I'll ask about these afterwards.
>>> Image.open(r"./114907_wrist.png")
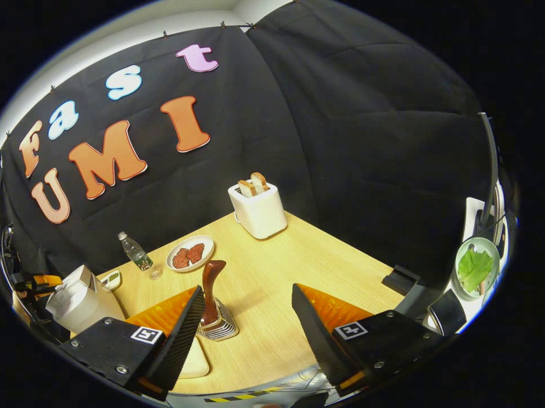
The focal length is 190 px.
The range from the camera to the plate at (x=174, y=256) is 23.0 inches.
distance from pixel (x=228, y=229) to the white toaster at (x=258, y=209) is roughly 9.5 inches
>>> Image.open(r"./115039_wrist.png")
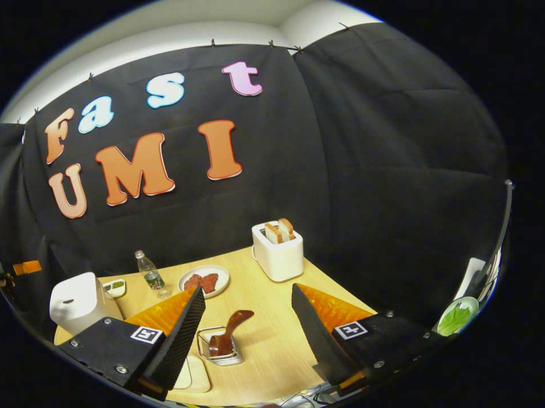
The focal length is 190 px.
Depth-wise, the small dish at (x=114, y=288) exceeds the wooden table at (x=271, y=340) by 7.0 inches.
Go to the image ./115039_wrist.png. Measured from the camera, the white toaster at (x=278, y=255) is 20.7 inches away.
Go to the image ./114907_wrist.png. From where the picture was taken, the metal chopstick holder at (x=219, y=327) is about 9.7 inches away.
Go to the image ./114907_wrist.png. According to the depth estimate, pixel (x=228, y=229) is 27.7 inches from the camera.
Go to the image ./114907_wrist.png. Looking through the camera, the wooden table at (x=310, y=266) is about 16.3 inches away.
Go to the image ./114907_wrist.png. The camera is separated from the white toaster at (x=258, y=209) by 20.8 inches.
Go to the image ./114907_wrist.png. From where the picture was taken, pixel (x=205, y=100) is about 27.3 inches away.
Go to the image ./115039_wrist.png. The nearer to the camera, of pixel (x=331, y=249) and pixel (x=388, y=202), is pixel (x=388, y=202).
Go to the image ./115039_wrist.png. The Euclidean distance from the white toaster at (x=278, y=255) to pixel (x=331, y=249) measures 24.5 inches.
